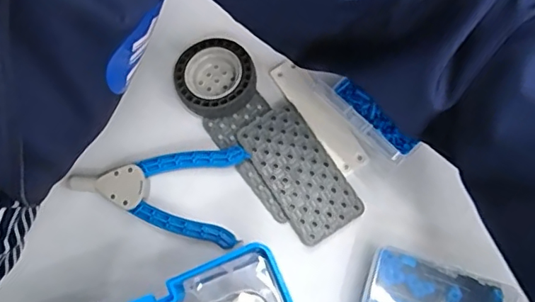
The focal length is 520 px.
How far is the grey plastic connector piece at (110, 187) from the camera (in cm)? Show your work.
Opposite edges: (68, 186), (143, 171)
Real size ~ 5.8 cm
Size in the image = sqrt((143 - 68)**2 + (186 - 171)**2) = 76 px
Distance from the camera = focal length * real size / size in the image = 520 * 5.8 / 76 = 39.7 cm
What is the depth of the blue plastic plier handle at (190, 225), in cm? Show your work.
Opposite edges: (134, 208), (237, 243)
Real size ~ 7.9 cm
Size in the image = sqrt((237 - 134)**2 + (243 - 208)**2) = 109 px
Distance from the camera = focal length * real size / size in the image = 520 * 7.9 / 109 = 37.7 cm
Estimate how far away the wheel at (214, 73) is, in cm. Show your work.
Opposite edges: (173, 78), (256, 78)
Real size ~ 6.3 cm
Size in the image = 256 - 173 = 83 px
Distance from the camera = focal length * real size / size in the image = 520 * 6.3 / 83 = 39.5 cm
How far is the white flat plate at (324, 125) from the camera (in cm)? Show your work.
Opposite edges: (282, 62), (359, 167)
Real size ~ 9.9 cm
Size in the image = sqrt((359 - 282)**2 + (167 - 62)**2) = 130 px
Distance from the camera = focal length * real size / size in the image = 520 * 9.9 / 130 = 39.6 cm
